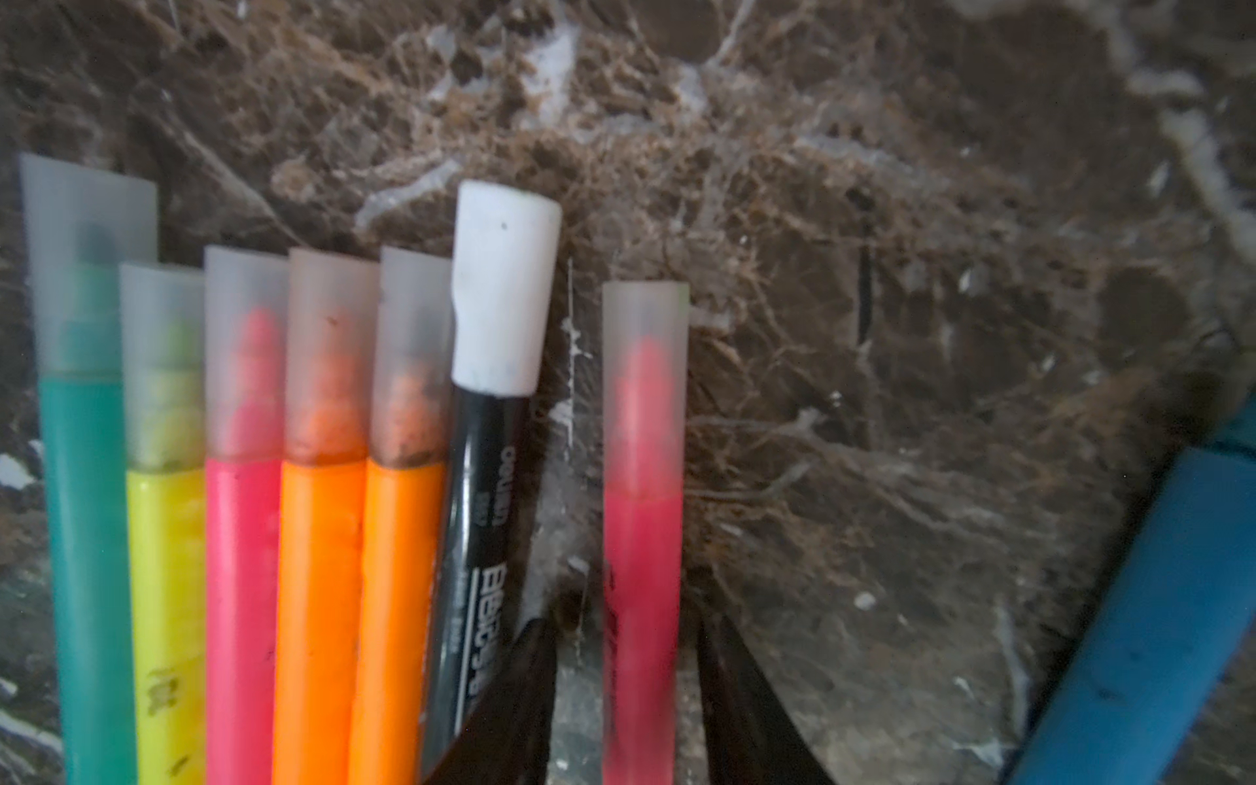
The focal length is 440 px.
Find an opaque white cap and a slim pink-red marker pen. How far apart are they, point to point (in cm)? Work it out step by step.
Opaque white cap: pixel (507, 293), depth ≈ 7.2 cm
Slim pink-red marker pen: pixel (642, 544), depth ≈ 7.8 cm
Gap in the image plane ≈ 4.6 cm
Depth gap = 7.8 - 7.2 = 0.6 cm
Straight-line distance = sqrt(gap in the image plane^2 + depth gap^2) = sqrt(4.6^2 + 0.6^2) = 4.6 cm
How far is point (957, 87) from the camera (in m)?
0.075
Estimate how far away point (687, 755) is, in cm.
10.3
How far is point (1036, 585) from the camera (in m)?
0.090
